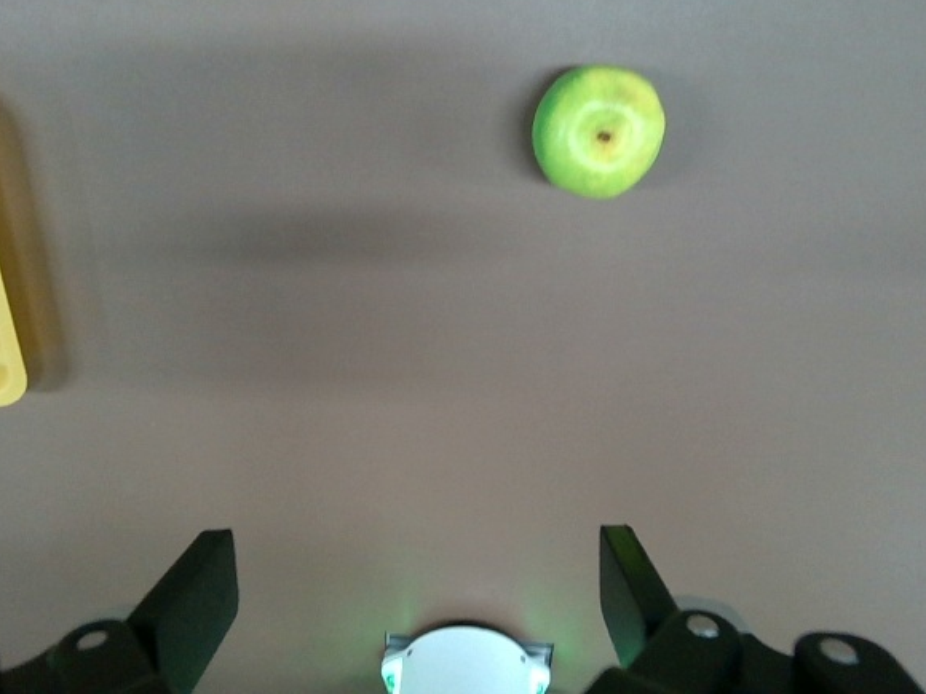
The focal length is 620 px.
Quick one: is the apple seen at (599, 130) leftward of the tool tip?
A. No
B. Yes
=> A
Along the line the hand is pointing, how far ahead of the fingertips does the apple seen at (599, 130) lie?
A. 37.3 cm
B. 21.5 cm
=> B
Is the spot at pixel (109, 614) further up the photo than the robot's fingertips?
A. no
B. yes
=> A
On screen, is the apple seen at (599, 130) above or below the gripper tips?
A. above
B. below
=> A
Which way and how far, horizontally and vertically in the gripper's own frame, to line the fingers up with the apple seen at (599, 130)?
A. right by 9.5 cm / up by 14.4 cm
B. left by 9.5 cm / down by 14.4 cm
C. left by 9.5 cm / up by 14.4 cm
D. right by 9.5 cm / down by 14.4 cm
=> A
